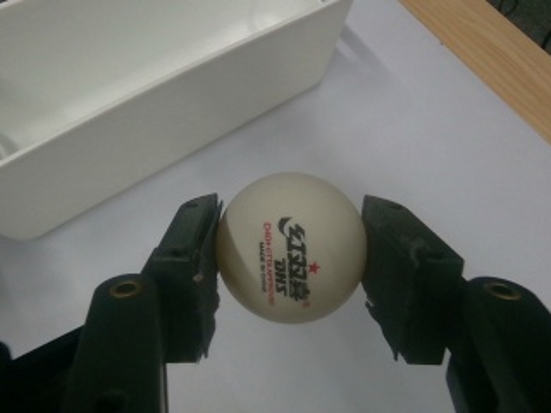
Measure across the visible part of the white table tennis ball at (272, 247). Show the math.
Physical span ≈ 3.7 cm
Edges: (217, 247), (365, 247)
Apparent span = 365 - 217 = 148 px
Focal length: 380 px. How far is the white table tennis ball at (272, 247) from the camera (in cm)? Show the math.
Distance from the camera = focal length * physical span / apparent span = 380 * 3.7 / 148 = 9.5 cm
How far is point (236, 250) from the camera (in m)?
0.090
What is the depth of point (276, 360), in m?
0.234
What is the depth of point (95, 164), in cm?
21.9
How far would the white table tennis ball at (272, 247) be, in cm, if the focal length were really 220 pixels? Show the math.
Distance from the camera = focal length * physical span / apparent span = 220 * 3.7 / 148 = 5.5 cm
